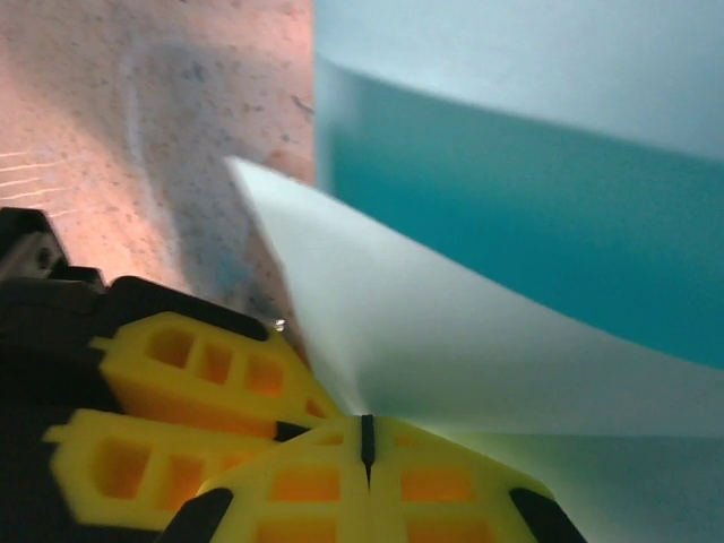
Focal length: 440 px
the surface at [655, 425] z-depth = 6.1 cm.
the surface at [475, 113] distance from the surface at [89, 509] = 8.9 cm.
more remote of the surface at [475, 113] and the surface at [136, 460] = The surface at [136, 460].
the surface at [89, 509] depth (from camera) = 7.4 cm.
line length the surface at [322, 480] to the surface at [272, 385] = 4.4 cm.
